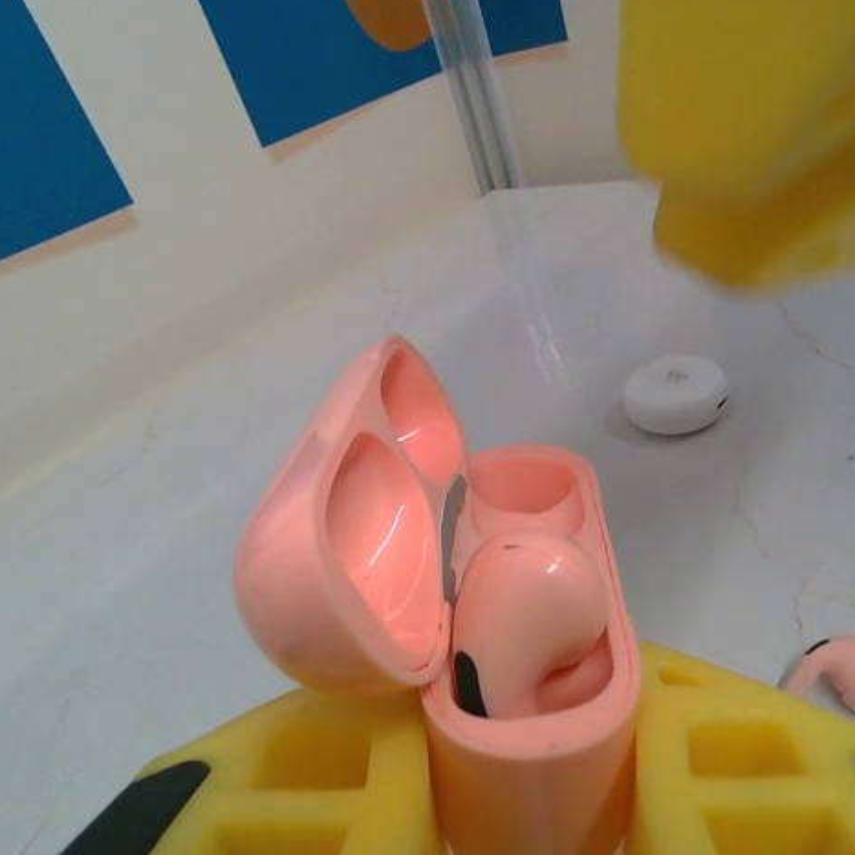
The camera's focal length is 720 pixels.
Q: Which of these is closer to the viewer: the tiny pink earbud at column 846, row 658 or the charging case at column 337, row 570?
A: The charging case sits closer.
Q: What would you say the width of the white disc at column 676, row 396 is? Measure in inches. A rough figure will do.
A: That'd be about 2 inches.
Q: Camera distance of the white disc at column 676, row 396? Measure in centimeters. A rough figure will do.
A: Roughly 33 centimeters.
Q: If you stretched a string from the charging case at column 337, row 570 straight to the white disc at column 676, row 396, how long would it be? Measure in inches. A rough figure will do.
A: roughly 11 inches
